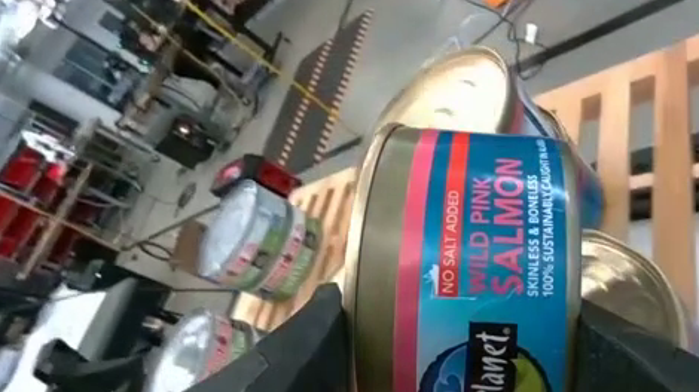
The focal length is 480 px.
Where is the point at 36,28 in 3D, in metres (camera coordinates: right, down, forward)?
(-2.687, -1.439, 4.536)

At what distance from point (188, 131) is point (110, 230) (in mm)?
1161

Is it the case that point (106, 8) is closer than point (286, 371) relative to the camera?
No

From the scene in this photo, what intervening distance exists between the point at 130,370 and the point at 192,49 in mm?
4138

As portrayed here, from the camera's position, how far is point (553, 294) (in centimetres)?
8.2

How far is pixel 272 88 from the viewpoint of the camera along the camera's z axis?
431.4cm

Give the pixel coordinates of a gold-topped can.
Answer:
[610,285]

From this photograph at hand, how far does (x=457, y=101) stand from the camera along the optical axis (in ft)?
0.64

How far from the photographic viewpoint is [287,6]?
17.873 feet

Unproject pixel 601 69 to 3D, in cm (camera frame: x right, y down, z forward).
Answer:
(85.4, -43.2, 154.2)

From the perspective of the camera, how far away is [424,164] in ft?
0.31

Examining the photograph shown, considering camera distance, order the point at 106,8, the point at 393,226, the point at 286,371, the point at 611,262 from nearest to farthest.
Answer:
1. the point at 286,371
2. the point at 393,226
3. the point at 611,262
4. the point at 106,8

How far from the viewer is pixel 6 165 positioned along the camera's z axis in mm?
4492

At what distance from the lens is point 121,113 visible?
4.77m

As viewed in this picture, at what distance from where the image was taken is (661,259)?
0.18 metres

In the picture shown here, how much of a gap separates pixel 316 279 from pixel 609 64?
5.076 ft

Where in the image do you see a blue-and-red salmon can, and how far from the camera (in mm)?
(466, 297), 84 mm

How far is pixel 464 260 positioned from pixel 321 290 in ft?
0.11

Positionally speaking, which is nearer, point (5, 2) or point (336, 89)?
point (336, 89)
